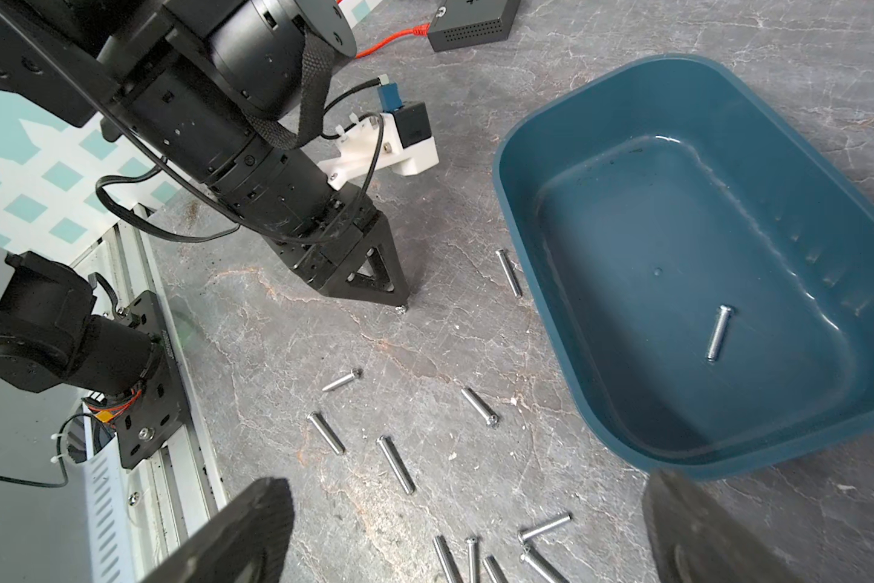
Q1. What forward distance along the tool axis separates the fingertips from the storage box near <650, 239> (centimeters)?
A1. 21.8 centimeters from the fingertips.

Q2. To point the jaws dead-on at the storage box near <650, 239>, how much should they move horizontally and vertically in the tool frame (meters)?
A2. In the gripper frame, pointing the fingers straight at the storage box near <650, 239> calls for a shift of 0.133 meters to the right and 0.023 meters down.

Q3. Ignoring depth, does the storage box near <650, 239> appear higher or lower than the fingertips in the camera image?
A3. The storage box near <650, 239> is higher in the camera image.

